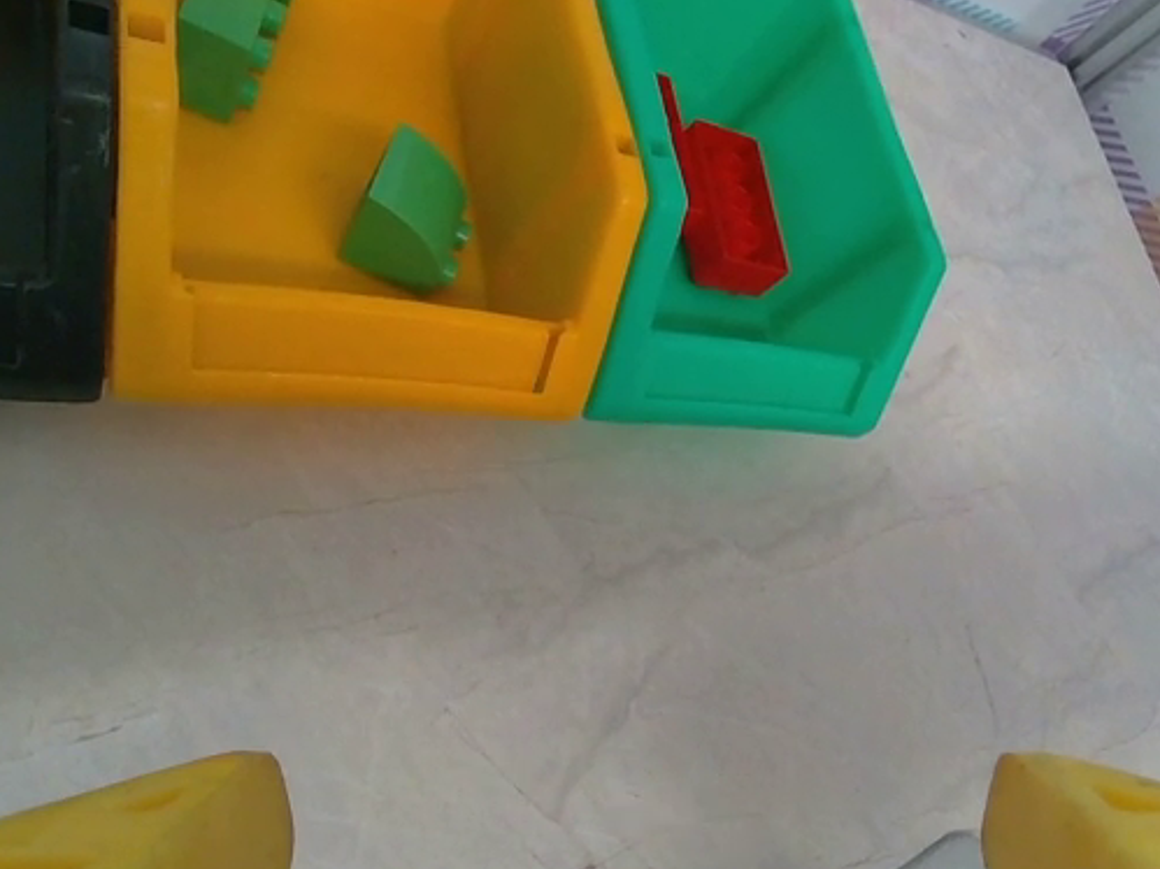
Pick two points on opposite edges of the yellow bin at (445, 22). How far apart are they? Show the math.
Real span ≈ 12.0 cm
Edges: (122, 148), (638, 161)
Apparent span = √((638 - 122)² + (161 - 148)²) = 516 px
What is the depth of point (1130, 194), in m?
0.66
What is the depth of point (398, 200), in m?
0.25
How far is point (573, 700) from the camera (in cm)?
26.1
